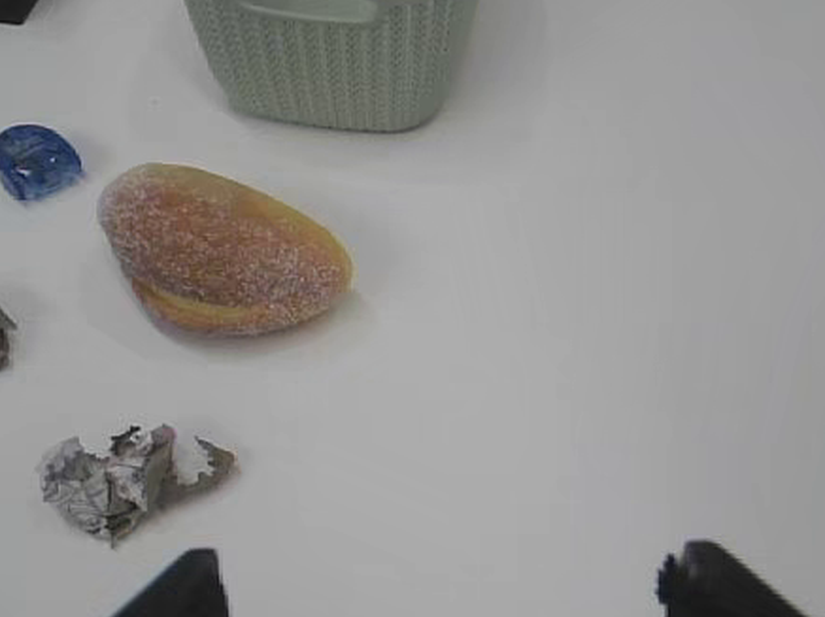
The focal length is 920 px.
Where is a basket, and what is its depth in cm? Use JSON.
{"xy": [327, 46], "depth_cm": 45.4}
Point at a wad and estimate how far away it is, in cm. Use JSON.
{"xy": [119, 476], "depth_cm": 35.9}
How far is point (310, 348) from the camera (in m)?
0.423
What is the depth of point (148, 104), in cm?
52.2
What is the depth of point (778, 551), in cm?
37.2
